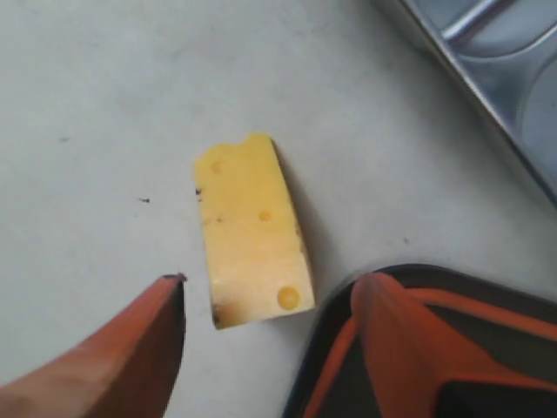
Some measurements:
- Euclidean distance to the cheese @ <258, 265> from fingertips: 2.6 centimetres
